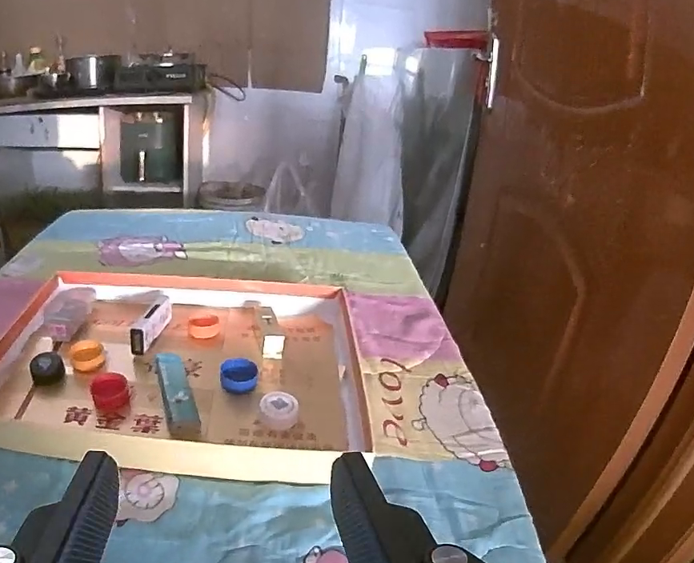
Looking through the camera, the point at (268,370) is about 15.8 inches away.
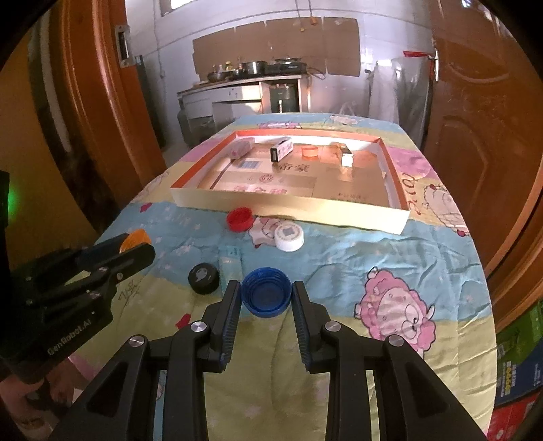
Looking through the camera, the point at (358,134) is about 13.2 inches away.
